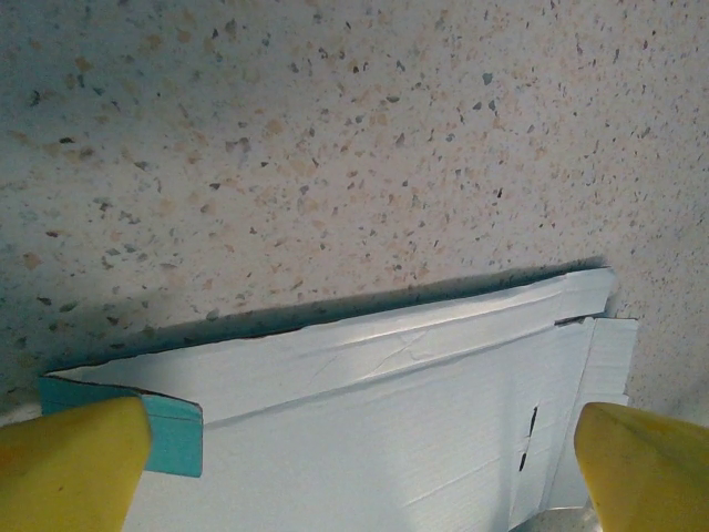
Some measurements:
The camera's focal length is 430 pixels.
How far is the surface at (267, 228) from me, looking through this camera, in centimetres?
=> About 11.3 centimetres
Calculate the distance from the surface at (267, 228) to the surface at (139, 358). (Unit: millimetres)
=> About 45 millimetres
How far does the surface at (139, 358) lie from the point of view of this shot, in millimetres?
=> About 105 millimetres
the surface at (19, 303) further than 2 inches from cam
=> Yes
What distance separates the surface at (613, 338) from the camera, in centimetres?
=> About 24.1 centimetres
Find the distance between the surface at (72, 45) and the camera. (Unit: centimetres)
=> About 8.1 centimetres
